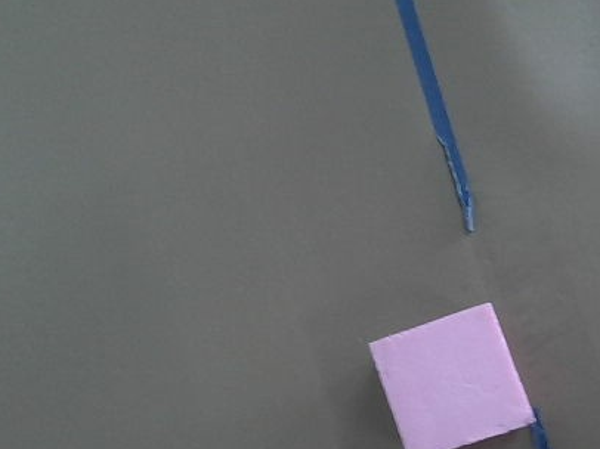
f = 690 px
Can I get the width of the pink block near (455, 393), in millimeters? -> 61
